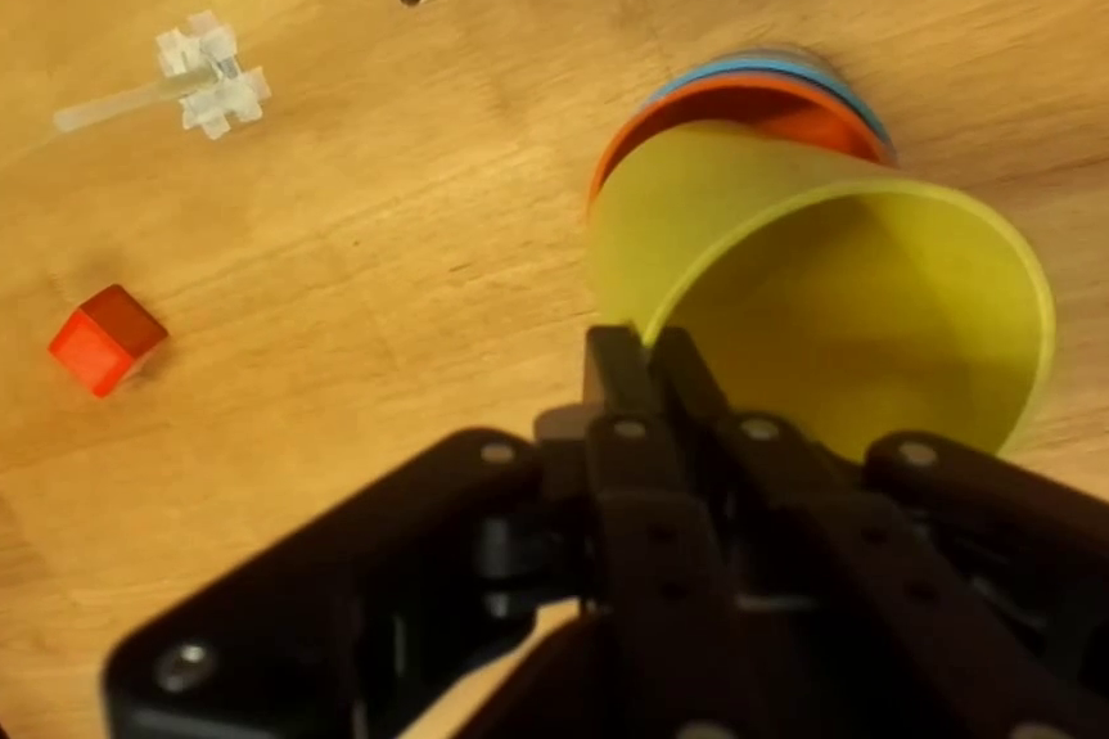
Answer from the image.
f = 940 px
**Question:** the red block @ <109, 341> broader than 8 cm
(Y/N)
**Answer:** N.

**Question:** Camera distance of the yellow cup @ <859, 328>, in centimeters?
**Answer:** 21.8 cm, roughly.

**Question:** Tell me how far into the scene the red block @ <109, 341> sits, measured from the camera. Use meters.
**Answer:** 0.443 m from the camera.

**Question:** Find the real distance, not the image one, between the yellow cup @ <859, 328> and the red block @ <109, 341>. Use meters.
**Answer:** I'd say 0.343 m.

